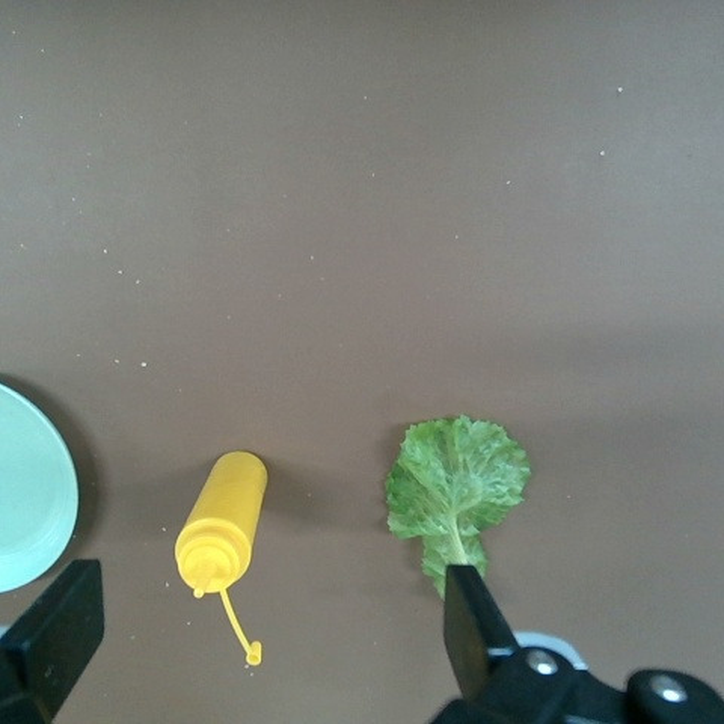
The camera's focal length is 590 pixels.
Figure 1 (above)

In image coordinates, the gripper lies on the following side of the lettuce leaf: left.
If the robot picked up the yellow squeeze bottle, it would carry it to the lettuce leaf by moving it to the right in the frame.
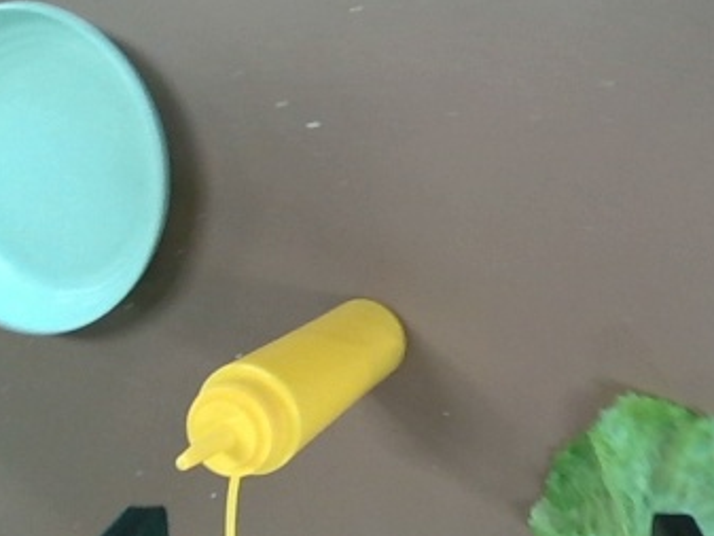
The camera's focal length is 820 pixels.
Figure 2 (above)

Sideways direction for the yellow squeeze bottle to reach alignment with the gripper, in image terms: right.
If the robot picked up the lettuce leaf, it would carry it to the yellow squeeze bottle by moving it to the left in the frame.
